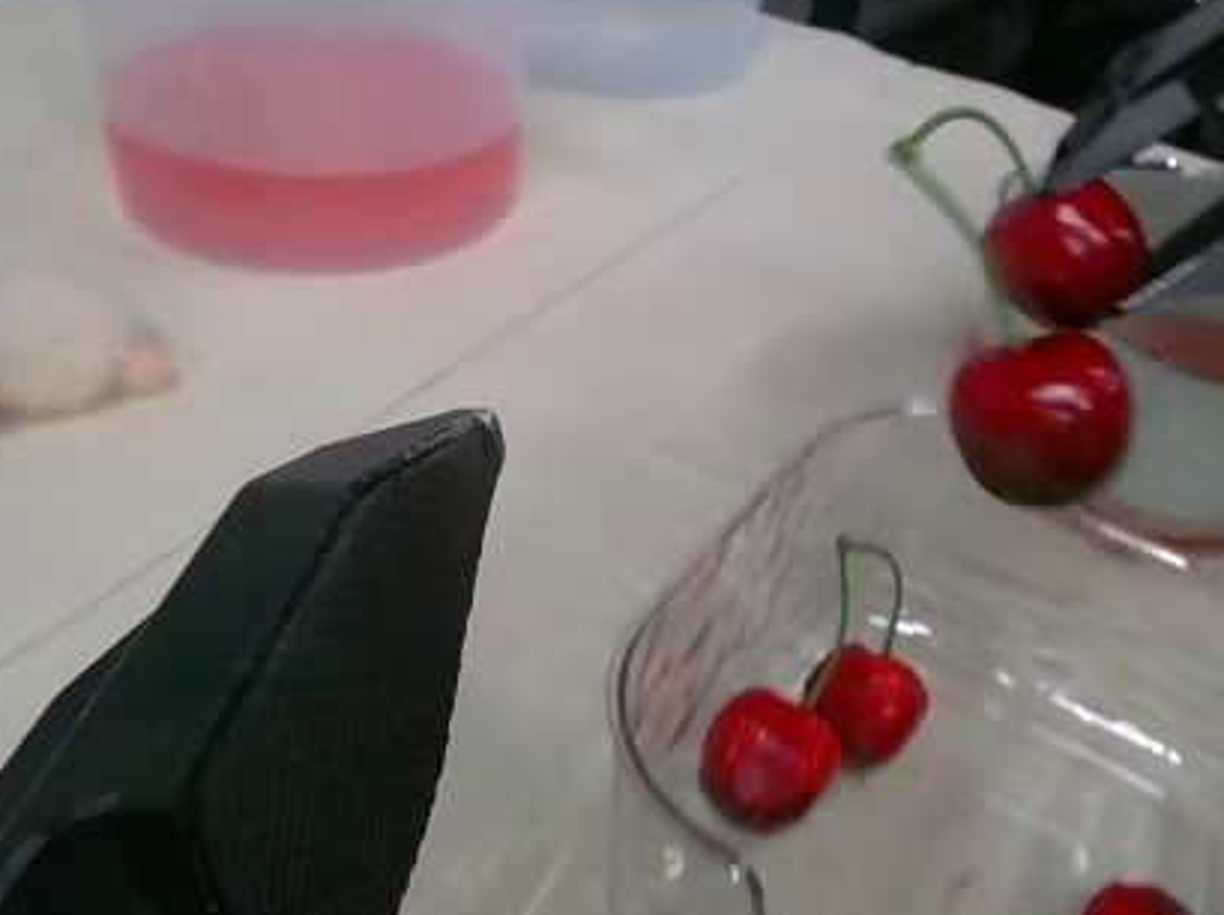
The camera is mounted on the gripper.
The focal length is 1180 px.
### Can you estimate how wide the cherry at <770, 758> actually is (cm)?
Roughly 3.0 centimeters

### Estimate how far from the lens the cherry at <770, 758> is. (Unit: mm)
Roughly 272 millimeters

